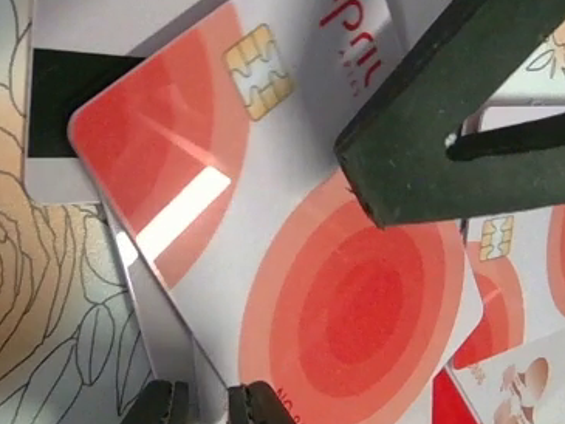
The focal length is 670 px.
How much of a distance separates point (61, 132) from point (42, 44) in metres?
0.01

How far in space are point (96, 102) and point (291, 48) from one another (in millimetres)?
32

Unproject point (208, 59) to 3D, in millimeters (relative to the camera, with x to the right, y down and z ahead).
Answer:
(-10, -20, 88)

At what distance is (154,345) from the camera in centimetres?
9.3

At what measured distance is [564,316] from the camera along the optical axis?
17.7 centimetres

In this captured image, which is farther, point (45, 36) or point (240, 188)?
point (240, 188)

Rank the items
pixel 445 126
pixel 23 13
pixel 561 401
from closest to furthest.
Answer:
pixel 23 13, pixel 445 126, pixel 561 401

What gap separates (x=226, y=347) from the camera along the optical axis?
0.10 m

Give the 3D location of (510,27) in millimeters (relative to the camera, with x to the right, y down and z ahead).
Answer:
(28, -23, 86)

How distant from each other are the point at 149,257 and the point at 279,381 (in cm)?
3.5

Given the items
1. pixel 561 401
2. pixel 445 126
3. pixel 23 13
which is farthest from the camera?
pixel 561 401

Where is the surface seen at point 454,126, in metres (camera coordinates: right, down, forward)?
(0.022, -0.011, 0.092)

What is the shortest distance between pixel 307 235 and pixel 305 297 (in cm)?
1.0

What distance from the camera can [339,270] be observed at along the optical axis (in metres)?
0.11

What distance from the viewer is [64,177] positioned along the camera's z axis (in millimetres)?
78

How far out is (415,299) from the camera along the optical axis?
130 mm

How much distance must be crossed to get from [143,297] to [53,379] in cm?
1.6

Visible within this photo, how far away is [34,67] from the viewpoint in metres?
0.07

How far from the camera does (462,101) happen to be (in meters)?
0.09

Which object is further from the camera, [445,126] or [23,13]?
[445,126]

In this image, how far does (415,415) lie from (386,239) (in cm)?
4.3

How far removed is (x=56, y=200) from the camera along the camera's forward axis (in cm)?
7.8

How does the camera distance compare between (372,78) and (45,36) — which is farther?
(372,78)
